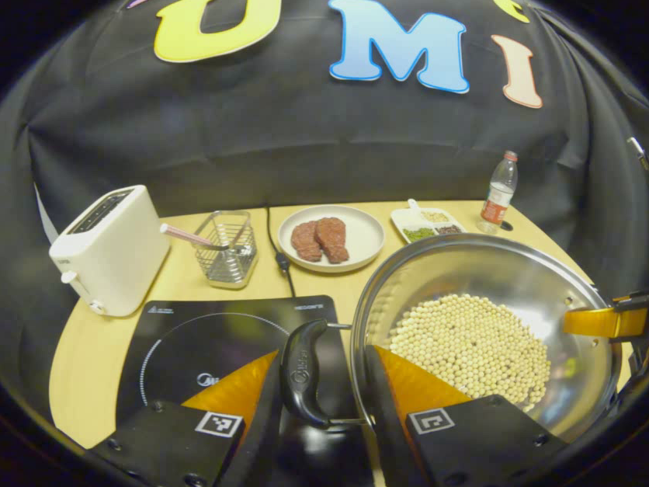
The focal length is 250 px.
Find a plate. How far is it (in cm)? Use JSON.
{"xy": [364, 230], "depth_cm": 46.6}
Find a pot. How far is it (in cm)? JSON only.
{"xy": [461, 263], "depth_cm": 22.5}
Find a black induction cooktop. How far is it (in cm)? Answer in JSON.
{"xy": [199, 339], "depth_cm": 24.9}
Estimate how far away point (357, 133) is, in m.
0.477
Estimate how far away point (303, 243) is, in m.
0.430
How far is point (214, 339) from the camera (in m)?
0.251
